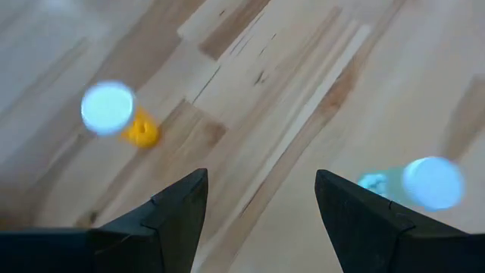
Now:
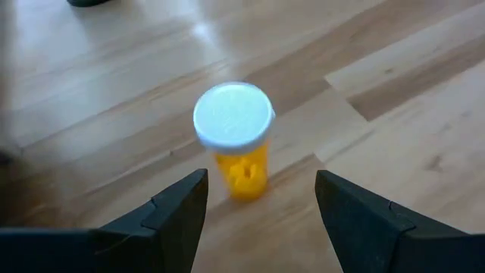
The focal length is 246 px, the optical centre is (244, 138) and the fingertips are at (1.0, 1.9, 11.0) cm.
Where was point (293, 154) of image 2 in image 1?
[171, 103]
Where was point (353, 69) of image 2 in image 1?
[197, 17]
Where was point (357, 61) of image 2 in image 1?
[198, 8]
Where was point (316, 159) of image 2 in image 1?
[186, 102]
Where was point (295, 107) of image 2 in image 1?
[161, 65]
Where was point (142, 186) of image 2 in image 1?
[69, 170]
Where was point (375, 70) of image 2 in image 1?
[213, 14]
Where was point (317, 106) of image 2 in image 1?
[177, 59]
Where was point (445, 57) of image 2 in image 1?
out of view
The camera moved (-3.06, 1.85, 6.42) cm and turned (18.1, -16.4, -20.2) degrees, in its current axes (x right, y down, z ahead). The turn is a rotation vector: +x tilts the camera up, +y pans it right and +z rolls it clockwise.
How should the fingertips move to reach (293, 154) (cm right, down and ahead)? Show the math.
In image 1: (171, 103)
Lens distortion: small
With the camera's turn undone = (171, 103) rotated by (-18.1, 16.4, 20.2) degrees = (245, 170)
Parallax in x = 245 - 293 = -48 px
Pixels from centre = 245 - 244 = 1 px
Depth = (focal length * move right - pixels from centre * move ahead) / parallax = (246 * (-3.06) - 1 * 6.42) / (-48) = (-752.76 - 6.42) / (-48) = -759.18 / (-48) = 15.8 cm
Right of the camera = (x - centre x) * depth / focal length = (293 - 244) * 15.8 / 246 = 3.1 cm
Down from the camera = (y - centre y) * depth / focal length = (154 - 138) * 15.8 / 246 = 1.0 cm
From the fingertips = (right, down, depth) - fingertips = (3.1, 1.0, 15.8) - (1.0, 1.9, 11.0) = (2.1, -0.9, 4.8) cm
Is that point where the fingertips would close? no
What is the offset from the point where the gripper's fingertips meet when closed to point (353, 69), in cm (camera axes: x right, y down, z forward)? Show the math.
In image 1: (197, 17)
Lens distortion: small
With the camera's turn undone = (197, 17) rotated by (-18.1, 16.4, 20.2) degrees = (296, 106)
Parallax in x = 296 - 353 = -57 px
Pixels from centre = 296 - 244 = 52 px
Depth = (focal length * move right - pixels from centre * move ahead) / parallax = (246 * (-3.06) - 52 * 6.42) / (-57) = (-752.76 - 333.84) / (-57) = -1086.6 / (-57) = 19.1 cm
Right of the camera = (x - centre x) * depth / focal length = (353 - 244) * 19.1 / 246 = 8.5 cm
Down from the camera = (y - centre y) * depth / focal length = (69 - 138) * 19.1 / 246 = -5.4 cm
From the fingertips = (right, down, depth) - fingertips = (8.5, -5.4, 19.1) - (1.0, 1.9, 11.0) = (7.5, -7.3, 8.1) cm
Is that point where the fingertips would close? no
